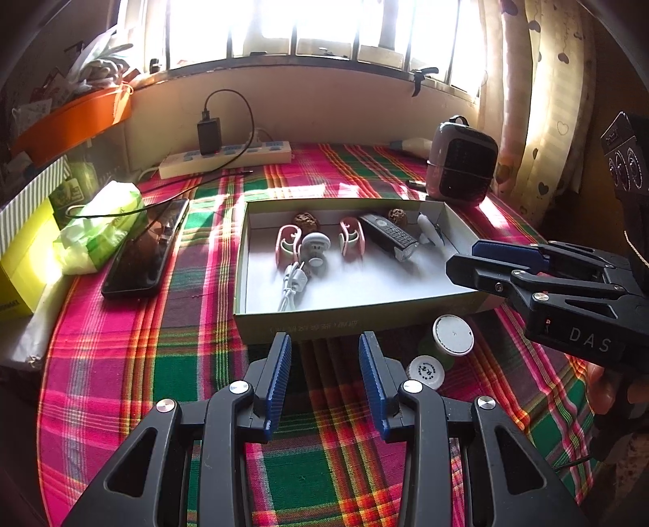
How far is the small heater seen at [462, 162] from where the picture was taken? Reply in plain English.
0.309 metres, roughly.
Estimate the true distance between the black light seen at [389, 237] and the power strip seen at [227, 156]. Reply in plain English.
approx 0.329 metres
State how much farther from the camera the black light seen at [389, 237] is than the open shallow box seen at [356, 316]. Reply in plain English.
by 0.076 metres
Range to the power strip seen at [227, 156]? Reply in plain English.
I'd say 0.387 metres.
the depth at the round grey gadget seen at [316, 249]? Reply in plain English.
0.227 metres from the camera.
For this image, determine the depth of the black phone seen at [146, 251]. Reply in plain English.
That's 0.219 metres.
